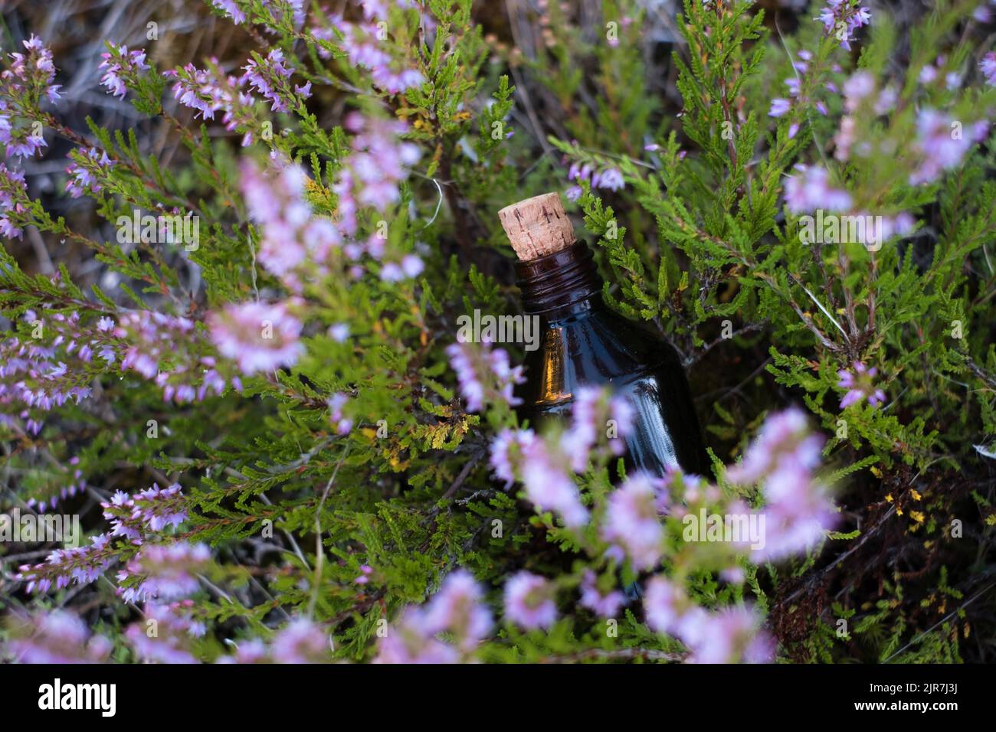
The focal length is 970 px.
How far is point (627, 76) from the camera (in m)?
0.464
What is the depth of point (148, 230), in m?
0.382
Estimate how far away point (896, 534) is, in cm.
36.6
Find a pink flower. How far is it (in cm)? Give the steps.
Position in the image: (706, 626)
Endpoints: (643, 599), (773, 656)
Size in the image = √((773 - 643)² + (656 - 599)²) = 142 px
Real size ≈ 3.8 cm
Depth = focal length · real size / size in the image = 970 · 3.8 / 142 = 26.0 cm
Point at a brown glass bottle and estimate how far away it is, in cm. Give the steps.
Position in the image: (603, 355)
Endpoints: (503, 210), (696, 473)
Size in the image = √((696 - 503)² + (473 - 210)²) = 326 px
Real size ≈ 11.7 cm
Depth = focal length · real size / size in the image = 970 · 11.7 / 326 = 34.8 cm
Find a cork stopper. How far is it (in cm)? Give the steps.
Position in the image: (537, 226)
Endpoints: (501, 223), (573, 229)
Size in the image = √((573 - 501)² + (229 - 223)²) = 72 px
Real size ≈ 2.5 cm
Depth = focal length · real size / size in the image = 970 · 2.5 / 72 = 33.7 cm
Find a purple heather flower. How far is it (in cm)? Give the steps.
Position in the image: (786, 484)
Endpoints: (780, 413), (794, 552)
Size in the image = √((794 - 780)² + (552 - 413)²) = 140 px
Real size ≈ 3.8 cm
Depth = focal length · real size / size in the image = 970 · 3.8 / 140 = 26.3 cm
